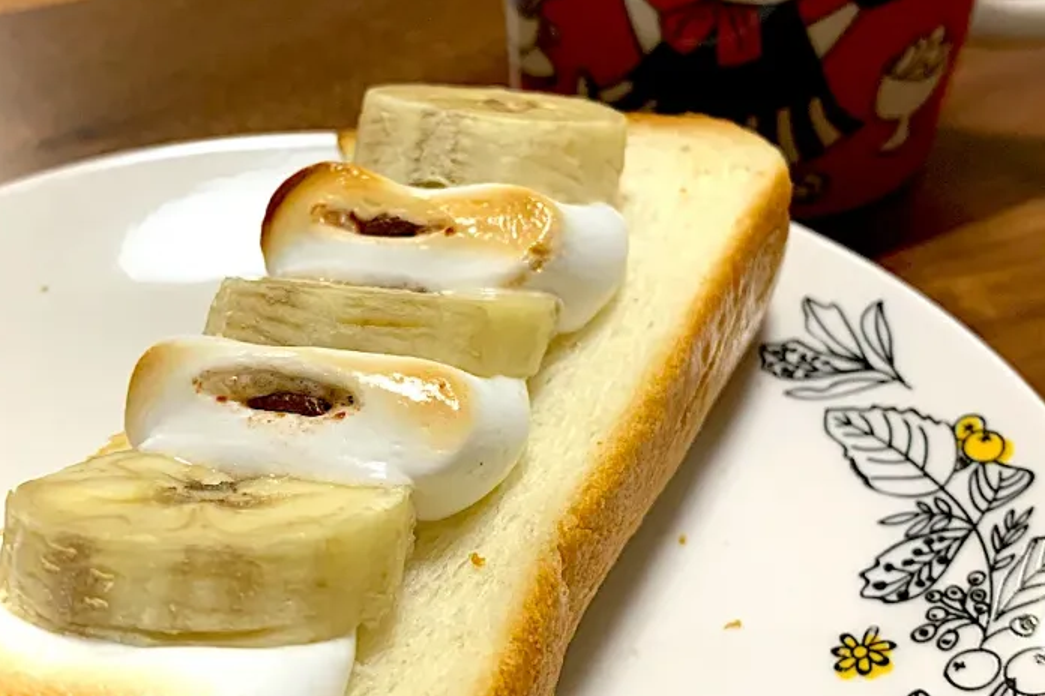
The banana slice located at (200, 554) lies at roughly 218 millimeters from the camera.
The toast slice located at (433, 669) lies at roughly 235 millimeters from the camera.
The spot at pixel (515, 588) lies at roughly 244 millimeters from the camera.
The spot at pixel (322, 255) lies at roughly 262 millimeters from the camera.
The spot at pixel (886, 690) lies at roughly 251 millimeters from the camera.
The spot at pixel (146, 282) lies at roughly 302 millimeters from the camera.
